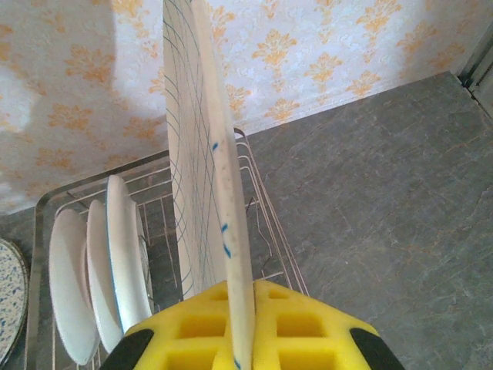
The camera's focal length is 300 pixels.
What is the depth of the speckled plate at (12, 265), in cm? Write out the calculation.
Real span ≈ 15.3 cm
Edge pixels: (13, 244), (13, 347)
Span in pixels = 347 - 244 = 103 px
Distance from the camera = focal length · real span / span in pixels = 300 · 15.3 / 103 = 44.6 cm
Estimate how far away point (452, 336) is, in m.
0.36
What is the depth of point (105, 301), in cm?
28.6
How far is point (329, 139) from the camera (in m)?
0.50
